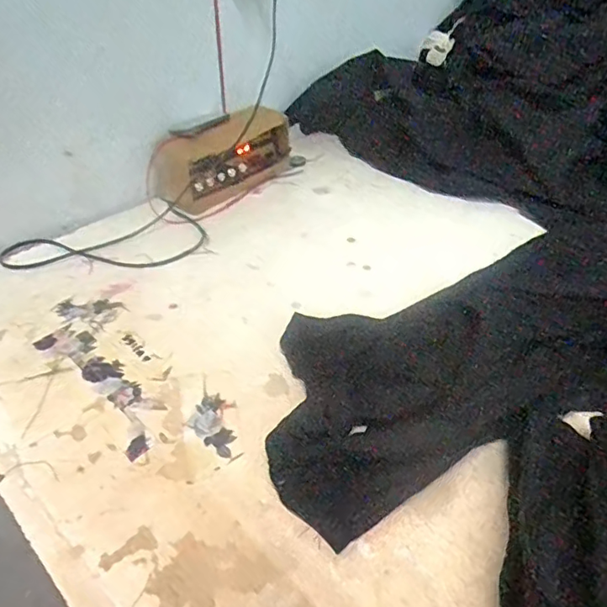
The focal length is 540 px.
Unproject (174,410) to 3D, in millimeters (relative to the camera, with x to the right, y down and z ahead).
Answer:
(-107, 89, 444)

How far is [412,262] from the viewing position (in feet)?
1.961

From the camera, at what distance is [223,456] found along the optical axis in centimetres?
41.1

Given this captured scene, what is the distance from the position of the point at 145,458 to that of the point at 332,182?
0.456m

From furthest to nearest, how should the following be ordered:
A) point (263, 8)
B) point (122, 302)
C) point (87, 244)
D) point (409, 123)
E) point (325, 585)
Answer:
point (409, 123)
point (263, 8)
point (87, 244)
point (122, 302)
point (325, 585)

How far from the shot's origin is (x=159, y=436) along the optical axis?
0.425 metres

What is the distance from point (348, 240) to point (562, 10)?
422mm

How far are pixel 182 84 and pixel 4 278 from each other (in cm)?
36.9

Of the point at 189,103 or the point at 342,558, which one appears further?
the point at 189,103

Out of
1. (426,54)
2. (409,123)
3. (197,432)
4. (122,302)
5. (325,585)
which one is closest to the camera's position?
(325,585)

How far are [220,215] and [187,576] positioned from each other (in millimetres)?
430

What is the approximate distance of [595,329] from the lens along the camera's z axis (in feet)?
1.388

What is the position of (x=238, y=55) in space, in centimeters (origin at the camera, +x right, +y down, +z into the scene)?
(-8.5, -32.5, 70.6)

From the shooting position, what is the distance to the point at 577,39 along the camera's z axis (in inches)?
26.66

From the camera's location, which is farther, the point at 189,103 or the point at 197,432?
the point at 189,103

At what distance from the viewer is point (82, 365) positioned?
49.0 cm

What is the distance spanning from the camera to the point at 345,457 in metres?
0.378

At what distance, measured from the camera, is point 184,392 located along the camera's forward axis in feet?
1.507

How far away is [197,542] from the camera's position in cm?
35.8

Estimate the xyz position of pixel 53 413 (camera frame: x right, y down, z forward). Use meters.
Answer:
(-0.207, 0.091, 0.446)

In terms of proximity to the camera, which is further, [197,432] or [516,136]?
[516,136]

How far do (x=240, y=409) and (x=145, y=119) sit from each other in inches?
17.98

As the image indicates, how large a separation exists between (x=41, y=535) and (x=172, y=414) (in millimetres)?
123
